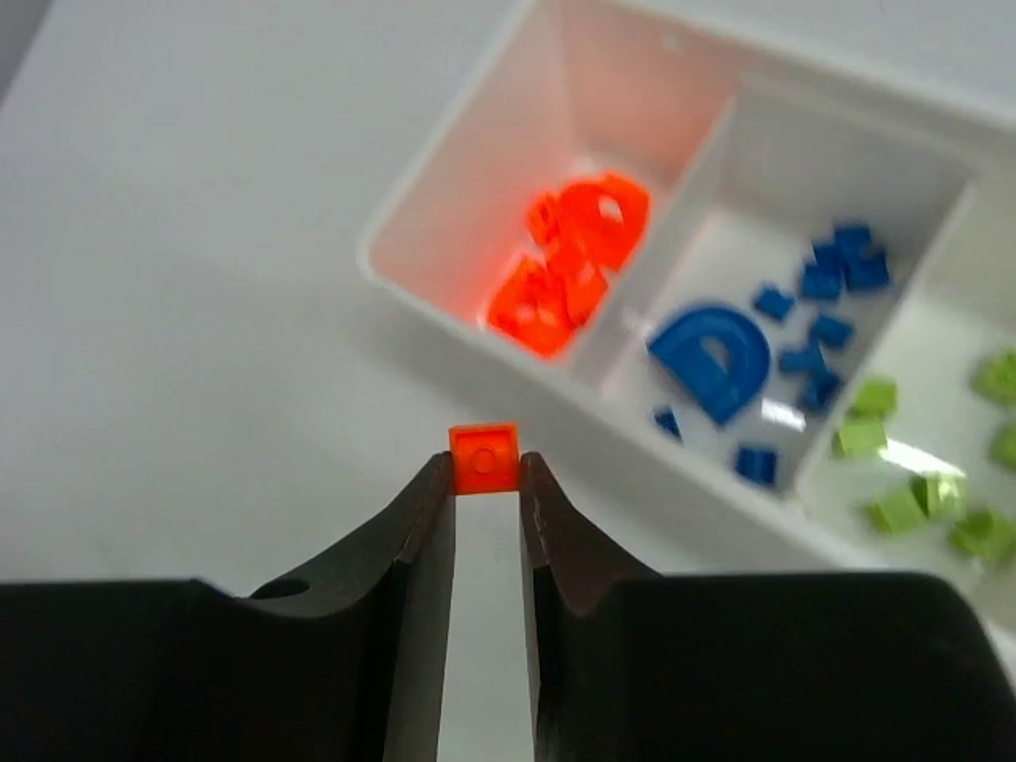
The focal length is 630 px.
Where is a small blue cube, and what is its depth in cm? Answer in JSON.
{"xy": [756, 461], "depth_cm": 25.8}
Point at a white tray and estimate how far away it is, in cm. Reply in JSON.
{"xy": [759, 146], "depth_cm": 25.1}
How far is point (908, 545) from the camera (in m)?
0.241
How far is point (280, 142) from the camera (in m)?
0.386
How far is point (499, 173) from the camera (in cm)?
27.7
